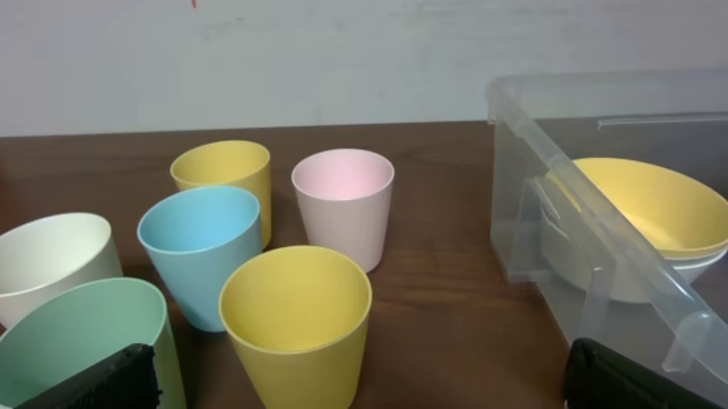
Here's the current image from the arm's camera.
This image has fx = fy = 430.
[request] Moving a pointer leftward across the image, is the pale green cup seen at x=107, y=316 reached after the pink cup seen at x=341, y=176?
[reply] Yes.
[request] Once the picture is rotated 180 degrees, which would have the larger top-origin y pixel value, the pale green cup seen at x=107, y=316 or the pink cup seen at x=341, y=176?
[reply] The pink cup.
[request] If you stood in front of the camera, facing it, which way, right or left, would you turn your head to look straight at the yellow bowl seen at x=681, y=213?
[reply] Left.
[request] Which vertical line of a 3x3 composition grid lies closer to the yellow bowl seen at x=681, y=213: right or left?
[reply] Right.
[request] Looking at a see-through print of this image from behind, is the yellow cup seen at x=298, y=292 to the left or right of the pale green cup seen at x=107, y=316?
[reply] Left.
